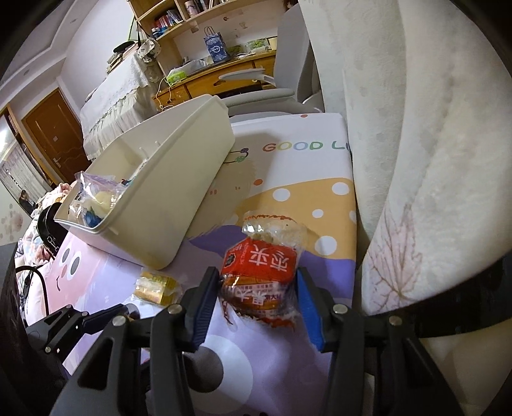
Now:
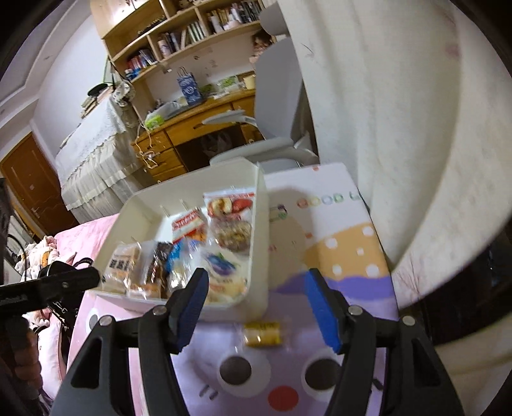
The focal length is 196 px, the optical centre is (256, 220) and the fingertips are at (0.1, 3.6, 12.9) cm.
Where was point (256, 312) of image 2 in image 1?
[145, 255]
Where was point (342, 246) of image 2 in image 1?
[293, 201]
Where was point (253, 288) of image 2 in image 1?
[124, 218]
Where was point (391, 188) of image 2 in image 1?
[363, 114]
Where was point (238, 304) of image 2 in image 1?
[103, 230]
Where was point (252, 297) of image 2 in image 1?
[128, 229]
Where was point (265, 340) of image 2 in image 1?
[149, 293]
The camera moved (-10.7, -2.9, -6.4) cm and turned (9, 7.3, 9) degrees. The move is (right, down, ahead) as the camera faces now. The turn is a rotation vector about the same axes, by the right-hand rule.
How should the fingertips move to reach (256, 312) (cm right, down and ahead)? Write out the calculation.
Match in image 1: (145, 255)
Lens distortion: too large to triangulate
Depth ≈ 19.3 cm
Right of the camera ≈ -0.1 cm
Down from the camera ≈ 9.8 cm
Offset = (right, down, depth) - fingertips = (-0.1, 9.8, 19.3) - (0.1, 3.6, 12.9) = (-0.2, 6.2, 6.4) cm
Between the fingers? no
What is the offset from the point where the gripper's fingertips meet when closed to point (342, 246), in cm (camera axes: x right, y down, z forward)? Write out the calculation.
Match in image 1: (293, 201)
Lens distortion: too large to triangulate
Depth ≈ 25.1 cm
Right of the camera ≈ 11.8 cm
Down from the camera ≈ 3.7 cm
Offset = (right, down, depth) - fingertips = (11.8, 3.7, 25.1) - (0.1, 3.6, 12.9) = (11.7, 0.1, 12.2) cm
Between the fingers? no
